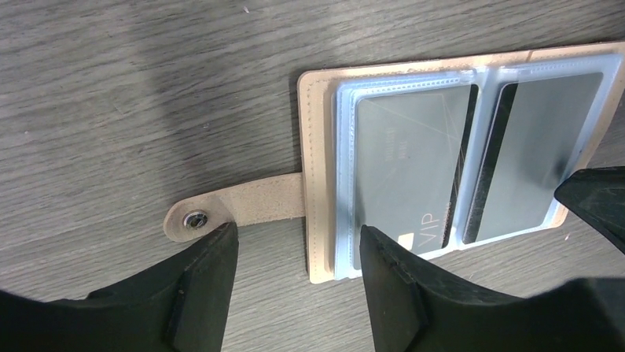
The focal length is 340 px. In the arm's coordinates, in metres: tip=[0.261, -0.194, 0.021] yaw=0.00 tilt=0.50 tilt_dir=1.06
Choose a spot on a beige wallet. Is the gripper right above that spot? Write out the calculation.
Beige wallet: at (316, 157)
Going straight down, the gripper lands at: (291, 221)
Offset right in the picture: about 0.010 m
Offset up in the picture: about 0.033 m
Picture right, in the arm's axes = (cos(yaw), sin(yaw)) = (cos(0.00), sin(0.00)) = (1.000, 0.000)
Picture up, in the arm's axes = (-sin(yaw), cos(yaw)) = (0.000, 1.000)
Move = offset right * picture right + offset up * picture up = 0.010 * (1.000, 0.000) + 0.033 * (0.000, 1.000) = (0.010, 0.033) m
Target = tip + move = (0.261, -0.194) + (0.010, 0.033) = (0.271, -0.161) m
Distance to move = sqrt(0.010^2 + 0.033^2) = 0.034 m
Lined up (within 0.02 m)? 0.034 >= 0.02, so no
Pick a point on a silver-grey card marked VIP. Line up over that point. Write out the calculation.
Silver-grey card marked VIP: at (406, 173)
Going straight down, the gripper lands at: (291, 221)
Offset right in the picture: about 0.050 m
Offset up in the picture: about 0.023 m
Picture right, in the arm's axes = (cos(yaw), sin(yaw)) = (cos(0.00), sin(0.00)) = (1.000, 0.000)
Picture up, in the arm's axes = (-sin(yaw), cos(yaw)) = (0.000, 1.000)
Move = offset right * picture right + offset up * picture up = 0.050 * (1.000, 0.000) + 0.023 * (0.000, 1.000) = (0.050, 0.023) m
Target = tip + move = (0.261, -0.194) + (0.050, 0.023) = (0.311, -0.171) m
Distance to move = sqrt(0.050^2 + 0.023^2) = 0.055 m
Lined up to begin with (within 0.02 m)? 0.055 >= 0.02, so no
